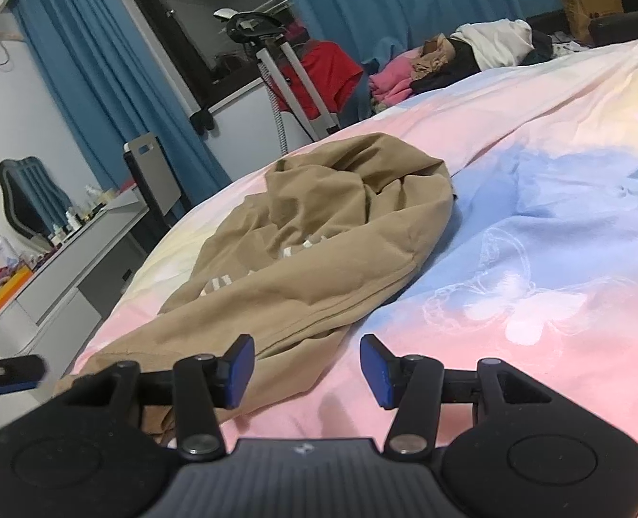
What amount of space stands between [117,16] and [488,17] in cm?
180.3

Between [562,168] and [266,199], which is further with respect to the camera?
[266,199]

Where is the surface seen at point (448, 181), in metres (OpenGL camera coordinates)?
(0.117, 0.070, -0.301)

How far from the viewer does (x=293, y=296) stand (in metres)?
0.249

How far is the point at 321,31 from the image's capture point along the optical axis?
4.269 ft

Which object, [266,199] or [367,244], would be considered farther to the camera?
[266,199]

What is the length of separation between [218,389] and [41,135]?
6.966ft

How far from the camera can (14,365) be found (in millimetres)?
152

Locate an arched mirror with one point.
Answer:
(26, 186)

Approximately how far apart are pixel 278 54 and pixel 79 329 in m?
1.209

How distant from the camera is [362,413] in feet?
0.633

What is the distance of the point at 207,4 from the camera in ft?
4.832

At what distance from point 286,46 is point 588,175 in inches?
45.72

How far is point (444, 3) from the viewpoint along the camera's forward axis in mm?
1197

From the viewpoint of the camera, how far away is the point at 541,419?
0.056 metres

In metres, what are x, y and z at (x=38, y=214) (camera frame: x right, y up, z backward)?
(-1.347, 0.218, -1.307)

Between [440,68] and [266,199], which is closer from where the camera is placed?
[266,199]

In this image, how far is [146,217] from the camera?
181.0 cm
